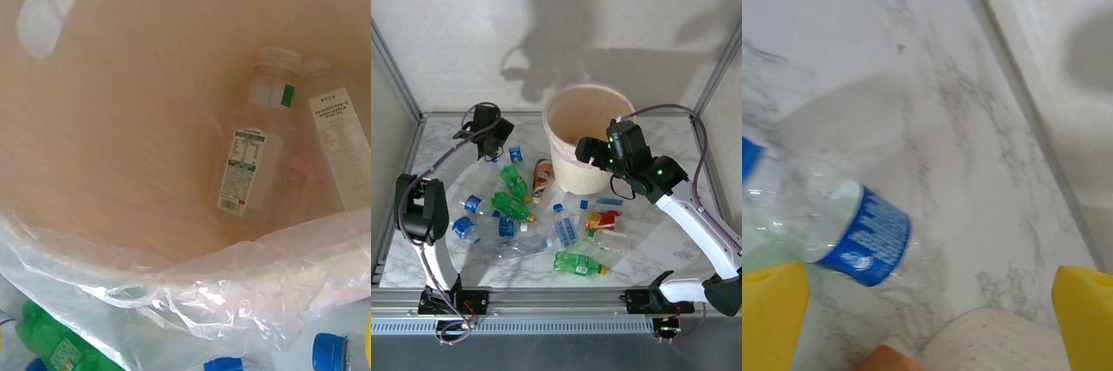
fingertips to the green bottle located at (68,360): 13.6 inches.
